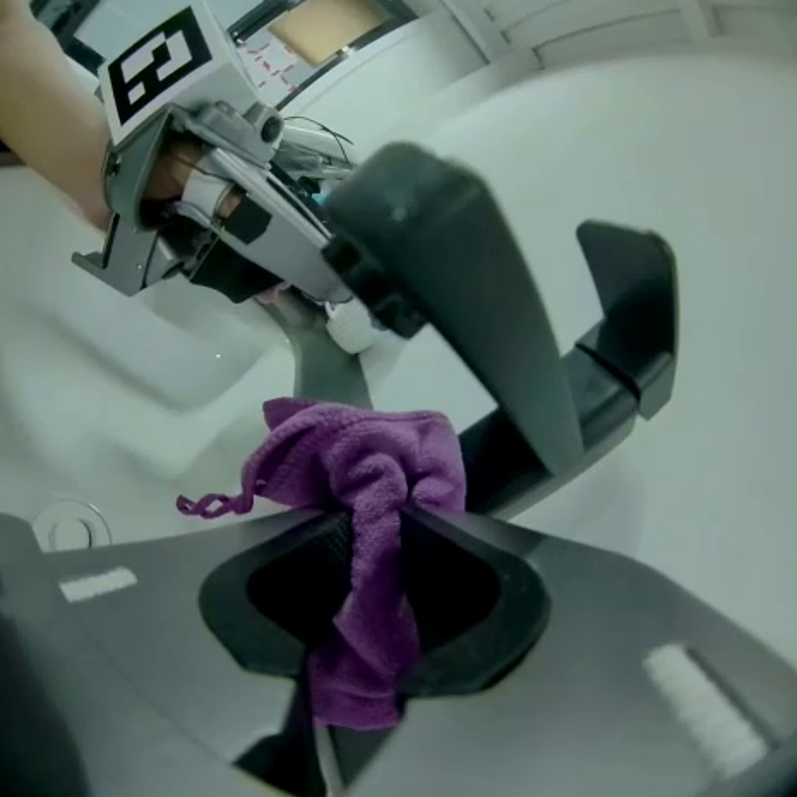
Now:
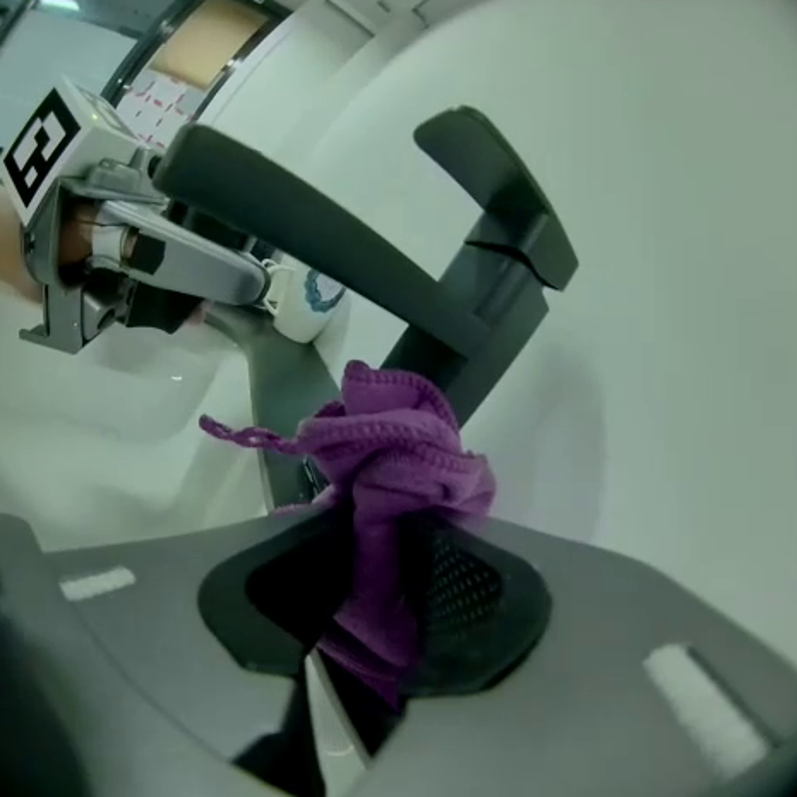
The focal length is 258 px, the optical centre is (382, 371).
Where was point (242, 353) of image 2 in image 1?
[289, 343]
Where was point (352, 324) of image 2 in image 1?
[404, 355]
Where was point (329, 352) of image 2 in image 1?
[374, 372]
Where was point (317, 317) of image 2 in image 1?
[371, 333]
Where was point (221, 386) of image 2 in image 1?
[264, 371]
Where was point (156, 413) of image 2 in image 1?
[189, 379]
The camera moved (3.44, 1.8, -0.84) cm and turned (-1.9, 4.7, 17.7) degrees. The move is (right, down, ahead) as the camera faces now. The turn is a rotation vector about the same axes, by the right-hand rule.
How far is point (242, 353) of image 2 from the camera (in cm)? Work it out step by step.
In image 1: (289, 343)
Lens distortion: too large to triangulate
Depth: about 25.9 cm
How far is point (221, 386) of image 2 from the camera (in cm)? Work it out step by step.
In image 1: (264, 371)
Lens distortion: too large to triangulate
Depth: about 24.4 cm
